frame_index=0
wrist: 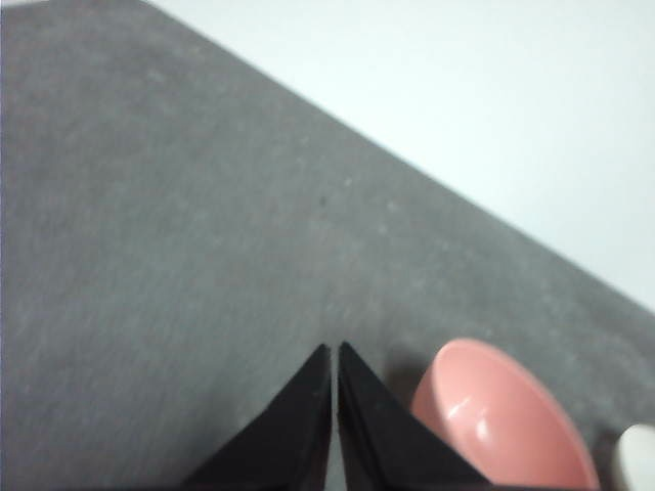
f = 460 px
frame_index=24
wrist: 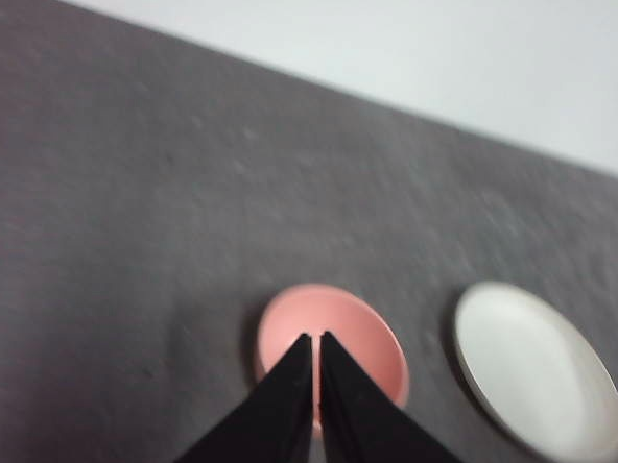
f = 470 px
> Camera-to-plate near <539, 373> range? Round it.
Depth: 0.51 meters.
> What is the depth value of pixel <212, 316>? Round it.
Around 0.40 meters.
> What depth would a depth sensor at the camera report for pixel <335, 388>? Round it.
I'd estimate 0.09 meters.
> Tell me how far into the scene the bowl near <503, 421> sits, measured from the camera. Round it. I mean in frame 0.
The bowl near <503, 421> sits about 0.33 meters away.
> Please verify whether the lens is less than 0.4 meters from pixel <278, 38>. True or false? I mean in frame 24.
false
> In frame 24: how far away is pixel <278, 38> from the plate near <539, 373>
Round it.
My estimate is 0.56 meters.
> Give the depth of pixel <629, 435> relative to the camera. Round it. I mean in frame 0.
Estimated at 0.43 meters.
